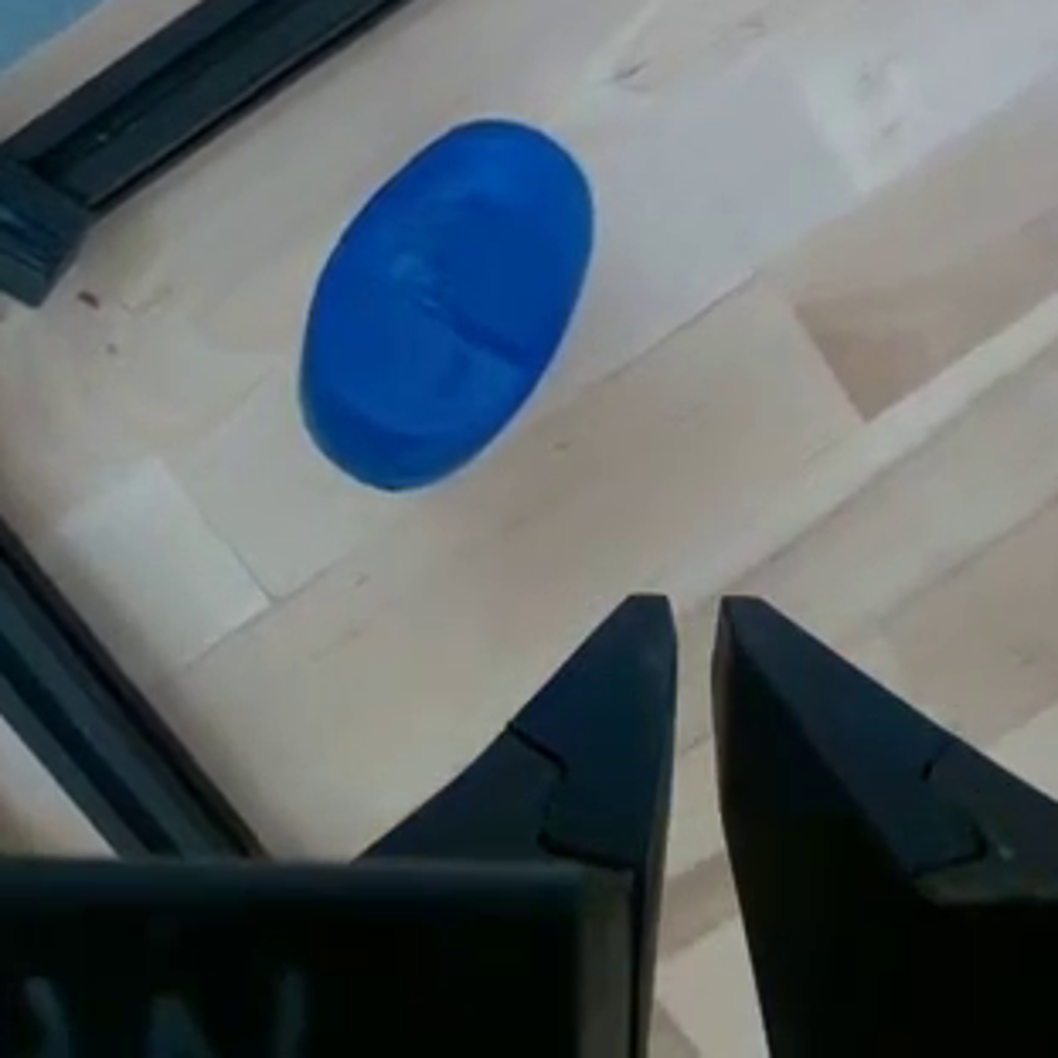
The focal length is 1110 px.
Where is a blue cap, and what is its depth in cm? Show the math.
Position in the image: (454, 277)
Opposite edges: (349, 470), (541, 133)
Size in pixels = √((541 - 349)² + (470 - 133)²) = 388 px
Real size ≈ 6.8 cm
Depth = focal length × real size / size in pixels = 1110 × 6.8 / 388 = 19.5 cm
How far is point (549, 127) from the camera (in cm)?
26.3
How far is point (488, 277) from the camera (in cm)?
17.9
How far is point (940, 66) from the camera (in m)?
0.27
